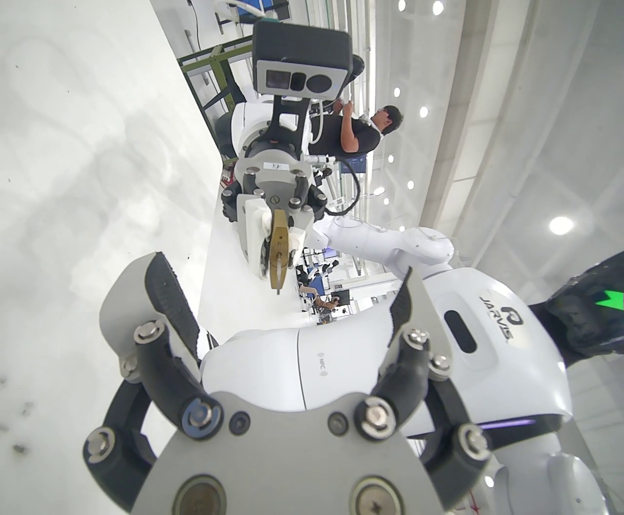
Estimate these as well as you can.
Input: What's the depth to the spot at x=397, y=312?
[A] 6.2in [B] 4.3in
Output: B
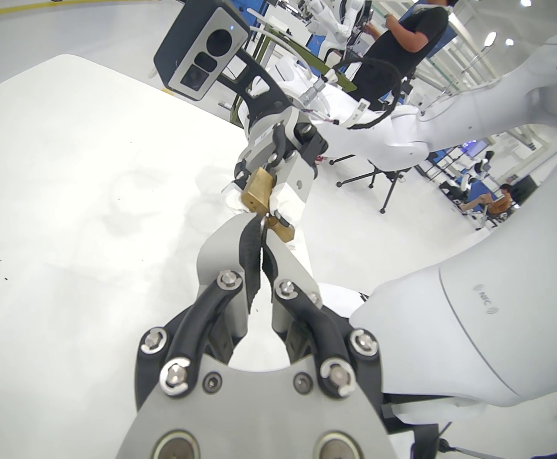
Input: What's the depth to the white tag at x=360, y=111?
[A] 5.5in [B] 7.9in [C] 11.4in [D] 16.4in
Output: B
